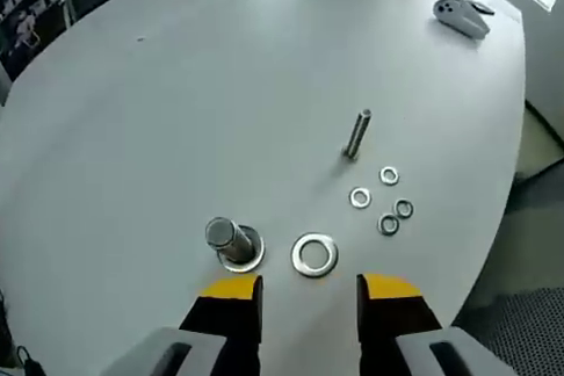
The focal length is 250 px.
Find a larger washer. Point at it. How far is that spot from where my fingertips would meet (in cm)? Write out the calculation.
Where the fingertips would meet: pixel (300, 262), depth ≈ 12.4 cm
Larger washer: pixel (309, 272), depth ≈ 17.9 cm
Forward = object depth - fingertip depth = 17.9 - 12.4 = 5.5 cm
Right of the fingertips ≈ 0.5 cm
Down from the fingertips ≈ 3.0 cm
Distance = sqrt(forward^2 + right^2 + down^2) = sqrt(5.5^2 + 0.5^2 + 3.0^2) = 6.3 cm
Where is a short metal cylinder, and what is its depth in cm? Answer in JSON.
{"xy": [226, 238], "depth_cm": 12.4}
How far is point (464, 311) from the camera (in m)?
0.161
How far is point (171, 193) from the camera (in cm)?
20.3
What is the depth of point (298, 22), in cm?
35.4
